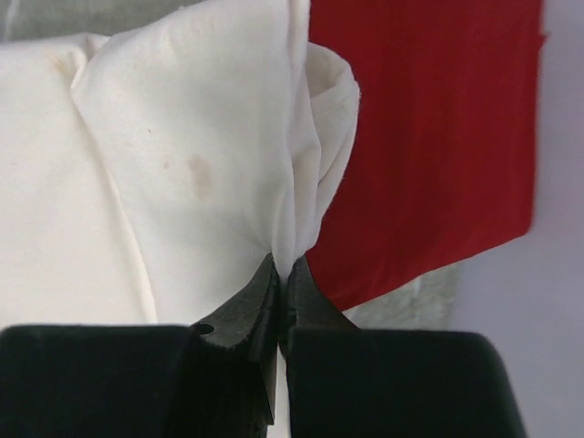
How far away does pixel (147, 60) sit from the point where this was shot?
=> Estimated at 0.149 meters.
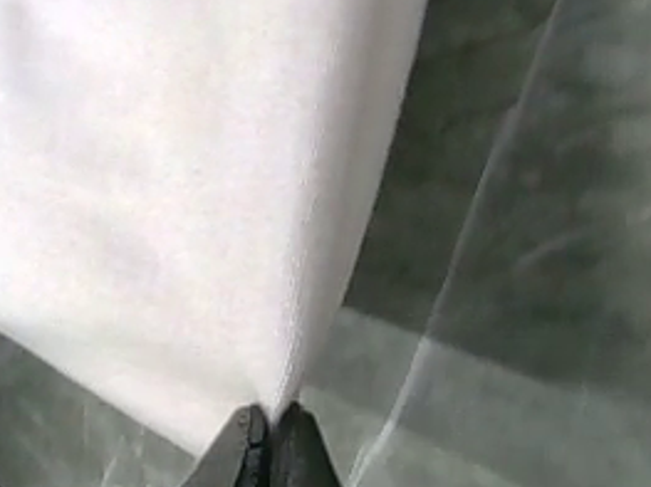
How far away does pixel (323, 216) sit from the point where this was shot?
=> Estimated at 0.147 meters.
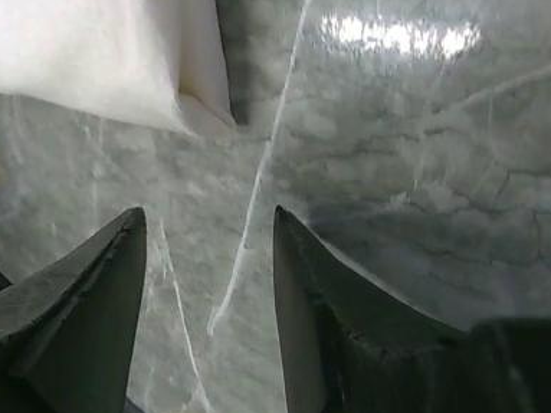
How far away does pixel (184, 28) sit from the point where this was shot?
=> Estimated at 0.136 meters.
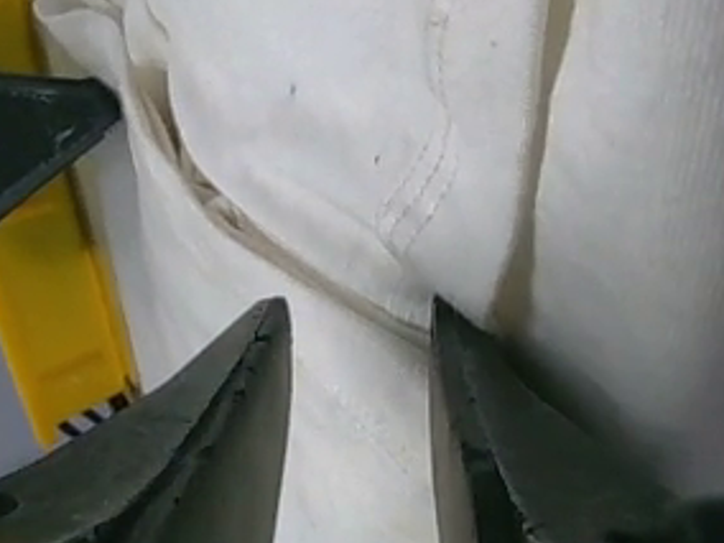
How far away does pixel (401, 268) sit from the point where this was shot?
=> Estimated at 0.145 meters.
